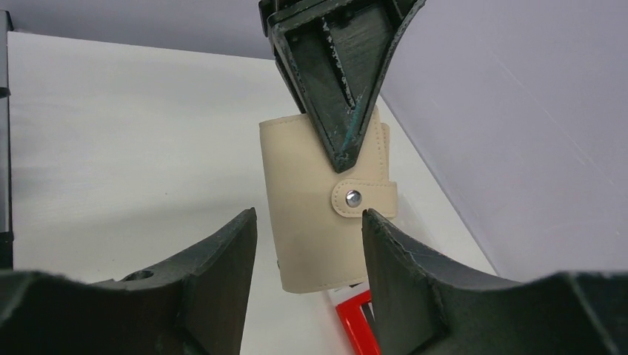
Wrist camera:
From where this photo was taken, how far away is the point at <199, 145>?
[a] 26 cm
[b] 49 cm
[b] 49 cm
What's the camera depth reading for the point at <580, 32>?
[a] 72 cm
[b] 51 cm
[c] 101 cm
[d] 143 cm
[b] 51 cm
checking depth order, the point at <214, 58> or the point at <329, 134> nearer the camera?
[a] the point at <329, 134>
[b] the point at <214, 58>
[a] the point at <329, 134>
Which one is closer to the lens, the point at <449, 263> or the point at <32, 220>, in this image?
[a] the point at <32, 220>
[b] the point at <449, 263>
[b] the point at <449, 263>
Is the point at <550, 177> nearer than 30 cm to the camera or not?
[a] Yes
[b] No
[b] No
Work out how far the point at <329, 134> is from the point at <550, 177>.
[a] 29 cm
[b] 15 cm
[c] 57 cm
[c] 57 cm
